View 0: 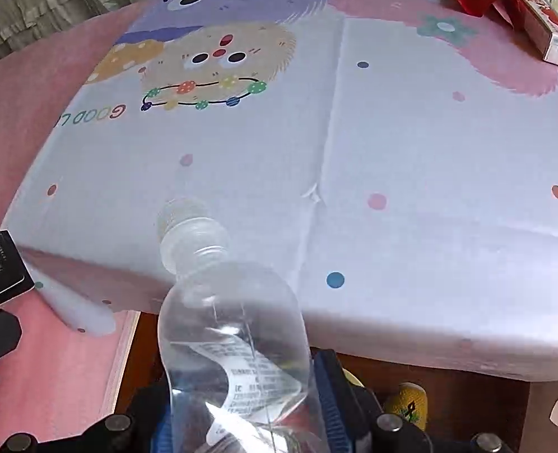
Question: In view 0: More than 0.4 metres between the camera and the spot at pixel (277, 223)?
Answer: no

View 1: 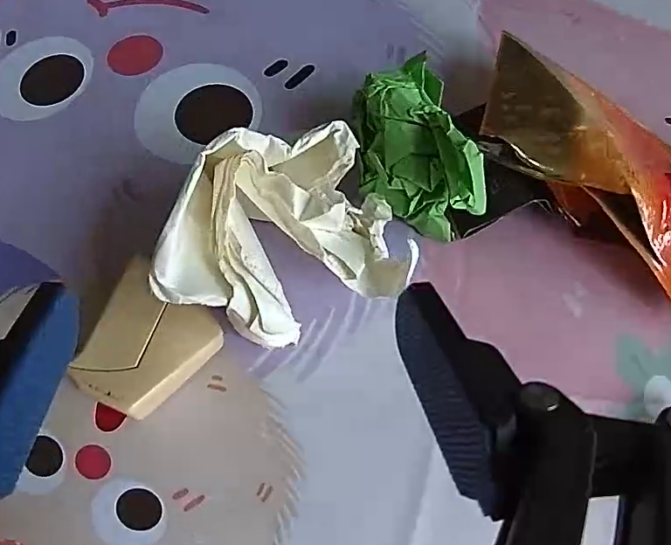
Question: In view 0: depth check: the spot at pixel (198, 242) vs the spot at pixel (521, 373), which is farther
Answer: the spot at pixel (521, 373)

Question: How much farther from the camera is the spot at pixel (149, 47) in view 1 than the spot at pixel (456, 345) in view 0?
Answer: 0.117 metres

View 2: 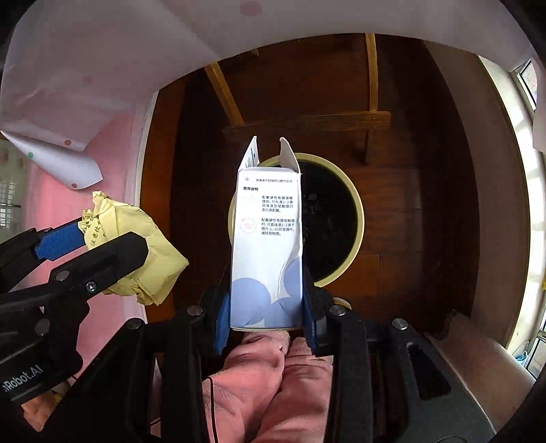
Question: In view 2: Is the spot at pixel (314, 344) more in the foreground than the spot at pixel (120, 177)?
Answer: yes

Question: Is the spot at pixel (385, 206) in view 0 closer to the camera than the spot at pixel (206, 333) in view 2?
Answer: no

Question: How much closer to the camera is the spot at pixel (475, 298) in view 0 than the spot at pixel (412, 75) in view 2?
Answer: 0.327 metres

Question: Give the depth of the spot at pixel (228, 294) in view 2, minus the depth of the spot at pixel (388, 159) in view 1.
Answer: -0.133 metres

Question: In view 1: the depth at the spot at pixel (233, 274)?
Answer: about 0.181 metres

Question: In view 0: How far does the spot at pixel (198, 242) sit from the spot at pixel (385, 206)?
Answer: about 0.124 metres

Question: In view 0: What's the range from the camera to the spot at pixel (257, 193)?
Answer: about 0.229 metres

